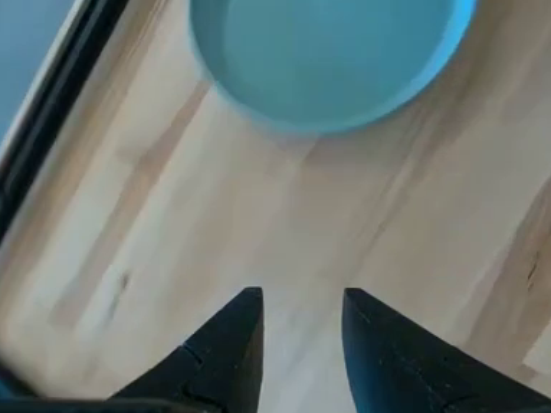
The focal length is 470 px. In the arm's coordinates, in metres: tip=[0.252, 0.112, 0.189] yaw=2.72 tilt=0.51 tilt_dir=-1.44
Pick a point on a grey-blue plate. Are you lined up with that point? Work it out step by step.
Grey-blue plate: pixel (328, 38)
Spot straight below the gripper: (370, 281)
Error right in the image: about -0.024 m
Error up in the image: about 0.164 m
Image right, in the arm's axes = (cos(yaw), sin(yaw)) = (cos(2.72), sin(2.72)) = (-0.912, 0.409)
Image up, in the arm's axes = (-sin(yaw), cos(yaw)) = (-0.409, -0.912)
Move = error right * image right + error up * image up = -0.024 * (-0.912, 0.409) + 0.164 * (-0.409, -0.912) = (-0.045, -0.159) m
New position = tip + move = (0.252, 0.112) + (-0.045, -0.159) = (0.207, -0.047) m
Length of the move = sqrt((-0.045)^2 + (-0.159)^2) = 0.165 m
Lined up (within 0.02 m)? 0.165 >= 0.02, so no
